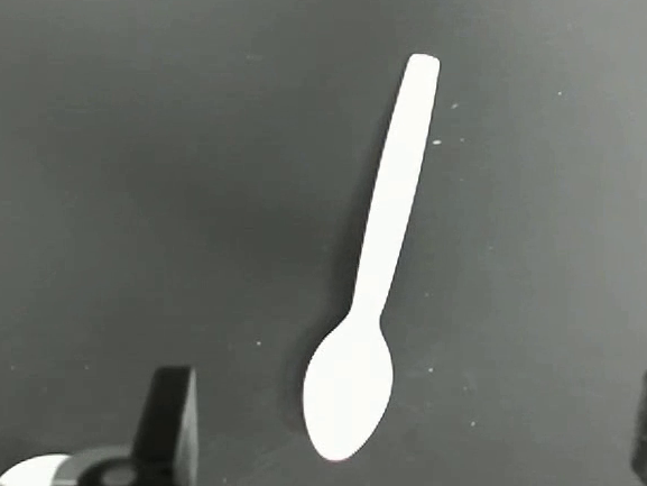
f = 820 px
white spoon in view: yes
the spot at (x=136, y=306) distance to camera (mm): 299
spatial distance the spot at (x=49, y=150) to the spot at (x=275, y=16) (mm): 89
